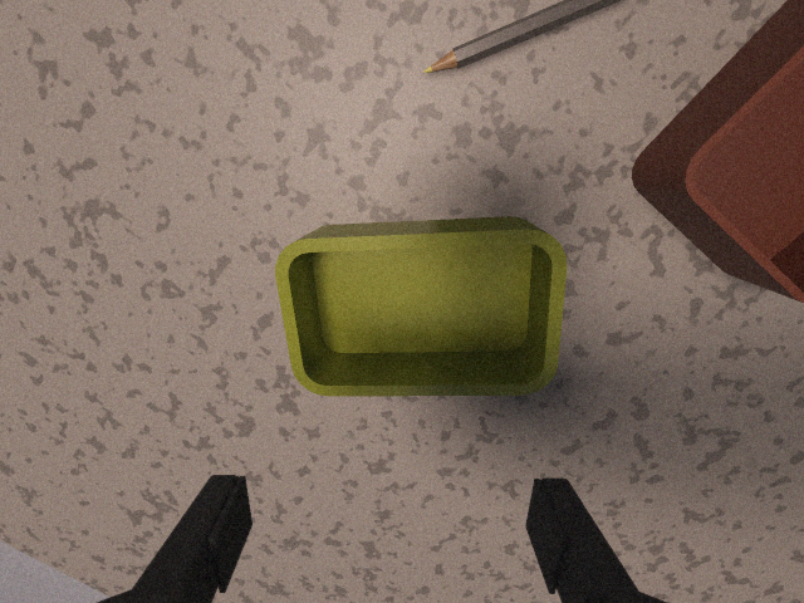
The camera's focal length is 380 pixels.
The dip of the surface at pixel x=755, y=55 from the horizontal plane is 90 degrees.
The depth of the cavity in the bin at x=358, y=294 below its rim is 31 mm.
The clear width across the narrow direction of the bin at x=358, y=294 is 61 mm.
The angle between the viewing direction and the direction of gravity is 21 degrees.
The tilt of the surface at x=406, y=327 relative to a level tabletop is 0 degrees.
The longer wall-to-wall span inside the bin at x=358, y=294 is 103 mm.
